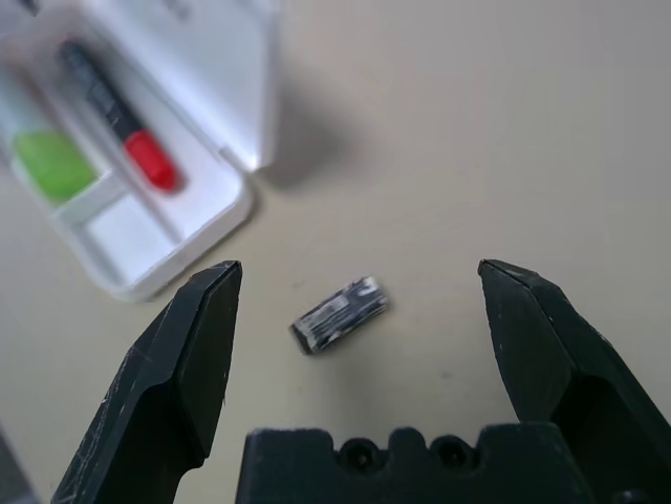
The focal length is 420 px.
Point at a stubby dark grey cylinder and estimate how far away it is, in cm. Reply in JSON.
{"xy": [340, 314], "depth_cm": 17.7}
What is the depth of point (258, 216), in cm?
21.1
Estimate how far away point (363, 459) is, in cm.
6.3
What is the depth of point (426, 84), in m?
0.23
